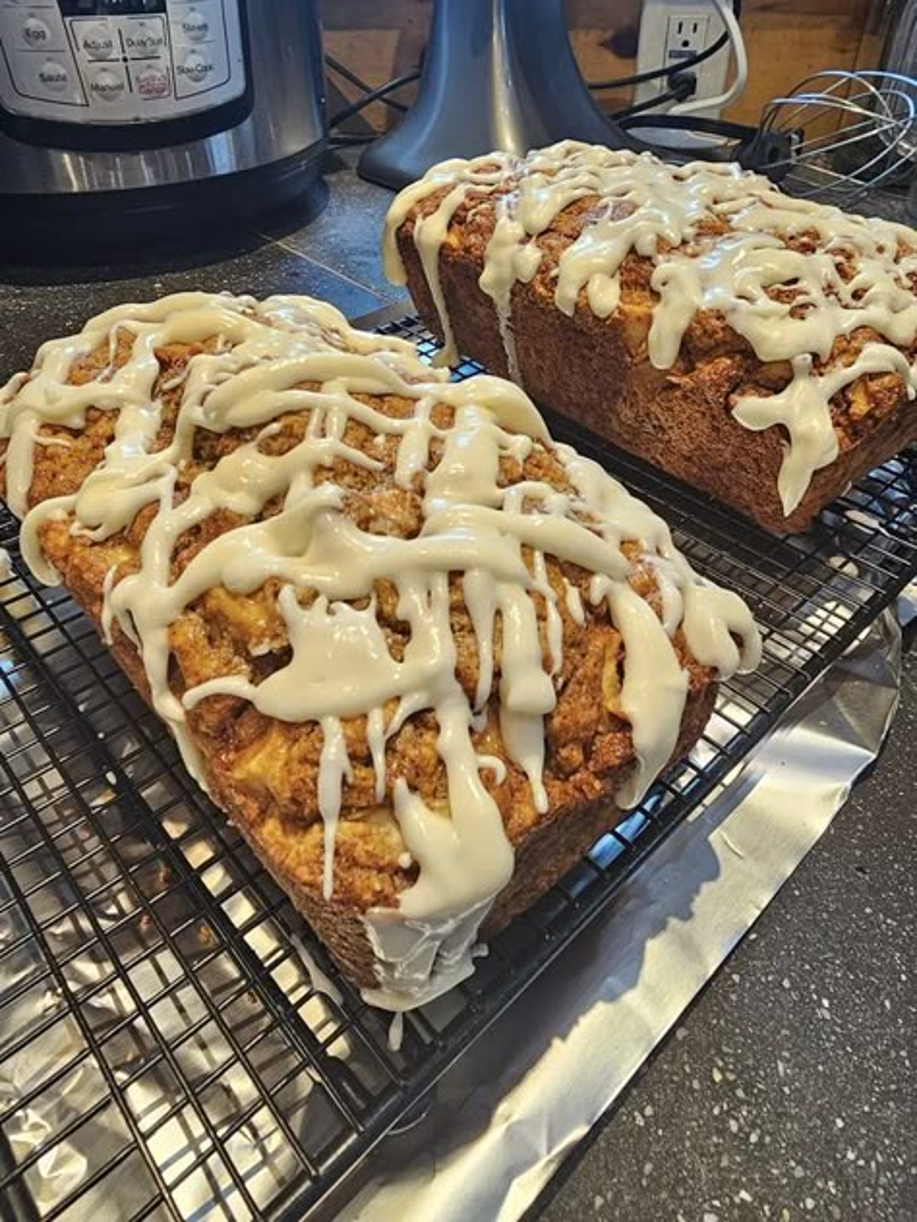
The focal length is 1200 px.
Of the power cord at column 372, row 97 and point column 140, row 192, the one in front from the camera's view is point column 140, row 192.
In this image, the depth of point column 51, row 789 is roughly 470 millimetres.
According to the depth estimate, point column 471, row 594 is 420 millimetres from the camera.
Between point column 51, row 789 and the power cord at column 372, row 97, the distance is 597 millimetres.
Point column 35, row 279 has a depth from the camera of 701 millimetres.
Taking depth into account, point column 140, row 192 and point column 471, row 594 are 395 millimetres apart.
